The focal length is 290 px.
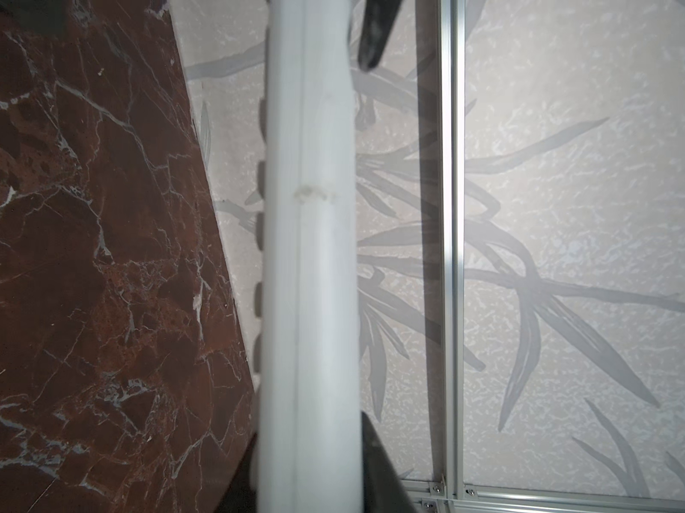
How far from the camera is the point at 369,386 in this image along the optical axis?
0.598 metres

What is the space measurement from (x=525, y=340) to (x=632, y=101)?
0.355 metres

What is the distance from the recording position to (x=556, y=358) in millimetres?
544

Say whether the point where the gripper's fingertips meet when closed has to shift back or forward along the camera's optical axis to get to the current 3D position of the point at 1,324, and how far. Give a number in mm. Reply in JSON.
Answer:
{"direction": "forward", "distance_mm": 88}

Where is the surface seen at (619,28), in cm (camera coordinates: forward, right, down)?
(41.5, 34.9, -27.3)

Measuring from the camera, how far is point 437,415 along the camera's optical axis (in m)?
0.599

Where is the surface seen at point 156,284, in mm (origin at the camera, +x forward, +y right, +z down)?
(331, -228, 32)

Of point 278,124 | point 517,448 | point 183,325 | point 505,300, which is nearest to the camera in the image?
point 278,124

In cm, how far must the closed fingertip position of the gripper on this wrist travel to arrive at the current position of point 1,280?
25.5

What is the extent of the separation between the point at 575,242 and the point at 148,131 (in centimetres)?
63.0

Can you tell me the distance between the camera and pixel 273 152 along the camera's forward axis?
0.211 ft

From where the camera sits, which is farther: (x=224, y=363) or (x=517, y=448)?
(x=517, y=448)

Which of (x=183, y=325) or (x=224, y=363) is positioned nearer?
(x=183, y=325)

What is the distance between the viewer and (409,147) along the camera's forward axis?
1.545ft

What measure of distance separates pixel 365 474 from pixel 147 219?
1.193ft

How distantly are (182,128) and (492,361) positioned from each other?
636 millimetres

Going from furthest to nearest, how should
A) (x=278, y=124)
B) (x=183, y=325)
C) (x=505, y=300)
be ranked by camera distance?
(x=505, y=300)
(x=183, y=325)
(x=278, y=124)

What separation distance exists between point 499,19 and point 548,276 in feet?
1.187

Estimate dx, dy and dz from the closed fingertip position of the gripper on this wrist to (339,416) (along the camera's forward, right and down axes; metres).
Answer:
(-0.034, 0.011, -0.021)

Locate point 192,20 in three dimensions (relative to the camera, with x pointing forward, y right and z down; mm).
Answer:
(433, -236, -348)

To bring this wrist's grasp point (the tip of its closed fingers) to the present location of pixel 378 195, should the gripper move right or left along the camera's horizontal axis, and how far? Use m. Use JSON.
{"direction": "right", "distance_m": 0.068}

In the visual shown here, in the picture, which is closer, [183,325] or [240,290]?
[183,325]

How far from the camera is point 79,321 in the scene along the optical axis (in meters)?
0.236

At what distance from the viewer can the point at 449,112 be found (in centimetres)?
42.2

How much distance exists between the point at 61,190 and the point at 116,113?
11.3cm

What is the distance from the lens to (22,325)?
194 mm

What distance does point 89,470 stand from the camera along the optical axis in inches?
9.21
